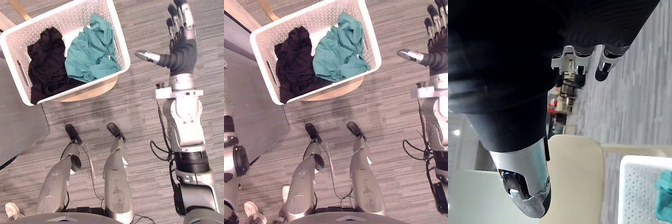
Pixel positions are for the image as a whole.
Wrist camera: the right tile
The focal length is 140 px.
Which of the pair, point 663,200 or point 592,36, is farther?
point 663,200

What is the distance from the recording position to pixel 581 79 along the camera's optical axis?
0.162 m

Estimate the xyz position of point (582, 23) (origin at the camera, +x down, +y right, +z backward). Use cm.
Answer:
(-4.0, 1.0, -6.6)

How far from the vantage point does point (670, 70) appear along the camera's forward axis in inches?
36.66

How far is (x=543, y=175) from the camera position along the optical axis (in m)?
0.079

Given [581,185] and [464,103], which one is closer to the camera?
[464,103]

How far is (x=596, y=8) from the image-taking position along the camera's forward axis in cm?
6.0

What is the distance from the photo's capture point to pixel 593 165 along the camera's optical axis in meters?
0.419

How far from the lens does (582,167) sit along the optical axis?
0.426 meters

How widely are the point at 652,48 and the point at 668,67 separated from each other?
266 millimetres

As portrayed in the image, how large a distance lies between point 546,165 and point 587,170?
38.3 centimetres

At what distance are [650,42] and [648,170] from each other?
120.1 cm

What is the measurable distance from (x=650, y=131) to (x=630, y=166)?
37.37 inches

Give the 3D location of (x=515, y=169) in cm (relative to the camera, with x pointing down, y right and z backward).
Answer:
(2.8, -2.2, -6.8)

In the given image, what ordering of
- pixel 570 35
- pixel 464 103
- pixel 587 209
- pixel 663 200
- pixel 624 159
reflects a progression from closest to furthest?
pixel 464 103, pixel 570 35, pixel 663 200, pixel 624 159, pixel 587 209

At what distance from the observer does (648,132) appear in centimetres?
110.6

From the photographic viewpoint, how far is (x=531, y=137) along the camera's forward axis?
2.60 inches

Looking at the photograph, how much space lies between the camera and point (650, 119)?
1097 mm

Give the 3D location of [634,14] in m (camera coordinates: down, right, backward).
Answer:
(-0.044, 0.034, -0.067)

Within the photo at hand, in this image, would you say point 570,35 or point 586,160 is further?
point 586,160

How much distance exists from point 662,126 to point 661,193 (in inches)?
34.95

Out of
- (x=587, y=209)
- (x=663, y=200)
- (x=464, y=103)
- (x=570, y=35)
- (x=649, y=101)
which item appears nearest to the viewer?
(x=464, y=103)

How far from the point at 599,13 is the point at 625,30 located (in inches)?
0.87
